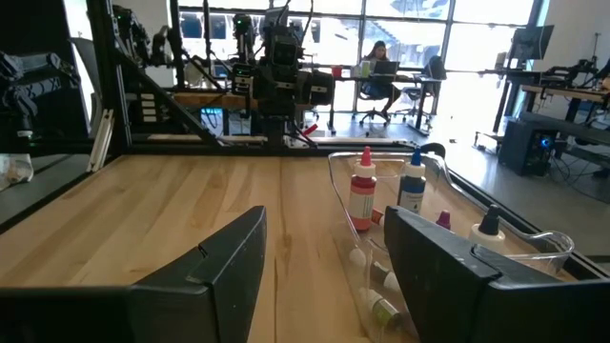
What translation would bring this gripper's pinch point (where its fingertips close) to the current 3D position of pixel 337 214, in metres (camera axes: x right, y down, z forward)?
(0.044, 0.050, 0.390)

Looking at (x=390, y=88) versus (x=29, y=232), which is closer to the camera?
(x=29, y=232)

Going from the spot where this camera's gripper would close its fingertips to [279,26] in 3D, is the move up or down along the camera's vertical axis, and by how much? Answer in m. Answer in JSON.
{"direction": "up", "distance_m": 0.297}

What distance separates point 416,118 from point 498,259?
4.77 m

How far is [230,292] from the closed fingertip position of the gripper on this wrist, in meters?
0.05

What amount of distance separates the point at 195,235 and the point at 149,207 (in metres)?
0.13

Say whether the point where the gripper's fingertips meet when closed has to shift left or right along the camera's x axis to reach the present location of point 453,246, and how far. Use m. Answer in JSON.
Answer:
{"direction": "right", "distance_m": 0.025}

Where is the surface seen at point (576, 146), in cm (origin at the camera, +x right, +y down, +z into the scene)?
(285.1, -26.9, 321.6)

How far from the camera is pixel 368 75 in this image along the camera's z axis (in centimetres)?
407.6

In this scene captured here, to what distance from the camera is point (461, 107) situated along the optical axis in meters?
4.41

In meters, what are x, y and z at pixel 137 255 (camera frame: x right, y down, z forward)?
(-0.205, 0.104, 0.381)

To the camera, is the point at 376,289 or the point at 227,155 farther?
the point at 227,155

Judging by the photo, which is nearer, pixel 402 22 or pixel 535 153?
pixel 535 153

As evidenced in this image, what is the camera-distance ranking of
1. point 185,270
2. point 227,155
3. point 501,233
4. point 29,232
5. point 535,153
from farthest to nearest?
point 535,153
point 227,155
point 29,232
point 501,233
point 185,270

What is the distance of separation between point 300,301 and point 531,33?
4.57 metres

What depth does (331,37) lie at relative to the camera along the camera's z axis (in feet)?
13.68

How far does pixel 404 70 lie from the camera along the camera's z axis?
14.107 feet

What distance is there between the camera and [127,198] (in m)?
0.53

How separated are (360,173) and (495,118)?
4421mm

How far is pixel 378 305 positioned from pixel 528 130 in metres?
3.58

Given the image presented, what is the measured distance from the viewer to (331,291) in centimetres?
33.7

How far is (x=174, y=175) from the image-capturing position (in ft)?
2.07

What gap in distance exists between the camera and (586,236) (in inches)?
81.57

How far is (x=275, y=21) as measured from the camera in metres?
0.64

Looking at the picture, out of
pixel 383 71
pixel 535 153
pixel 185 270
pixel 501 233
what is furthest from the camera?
pixel 383 71

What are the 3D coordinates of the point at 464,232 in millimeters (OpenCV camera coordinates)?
(240, 89, 460)

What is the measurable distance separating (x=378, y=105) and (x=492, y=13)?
6.118ft
